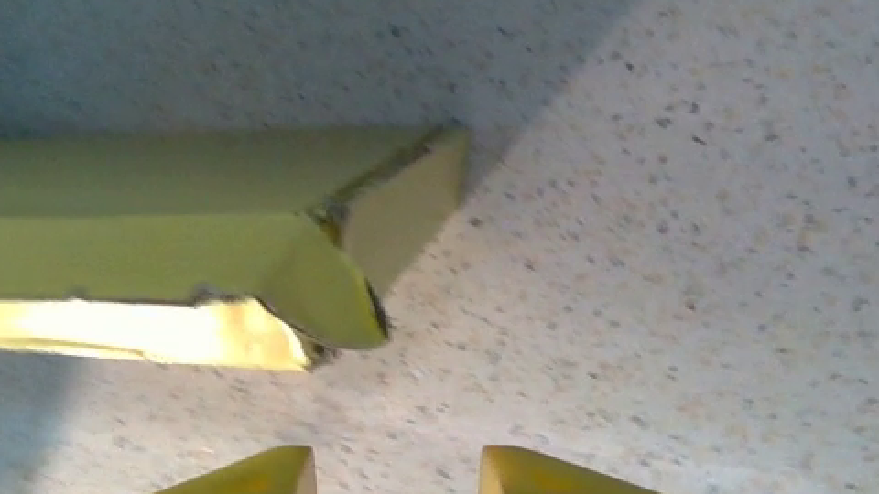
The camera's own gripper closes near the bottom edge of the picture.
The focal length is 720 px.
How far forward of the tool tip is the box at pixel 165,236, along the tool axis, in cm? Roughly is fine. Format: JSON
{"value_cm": 5}

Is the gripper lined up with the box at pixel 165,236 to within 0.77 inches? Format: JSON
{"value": false}

